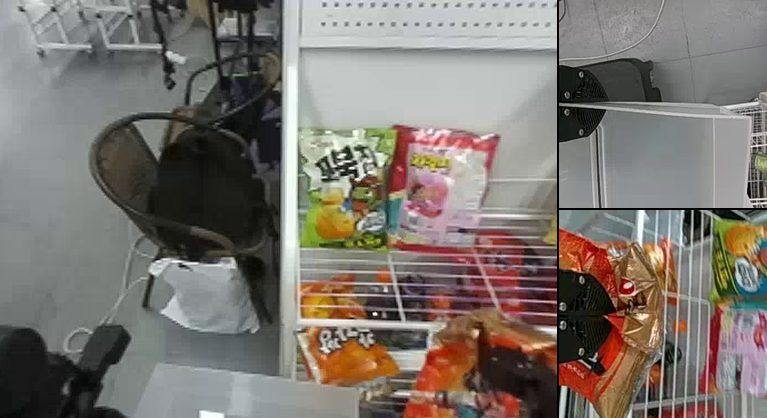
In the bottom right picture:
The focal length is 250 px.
Tell me whether the point at (669, 243) is closer to the camera than the point at (753, 249).
No.
distance from camera to the point at (671, 303) in millimetres? Use a full sentence.
The point at (671, 303) lies at roughly 599 millimeters from the camera.
camera to the point at (671, 323) longer than camera to the point at (752, 248)?
Yes.
Does the point at (736, 370) or the point at (694, 296) sit farther from the camera? Use a full sentence.
Between the point at (736, 370) and the point at (694, 296), the object deeper in the scene is the point at (694, 296).
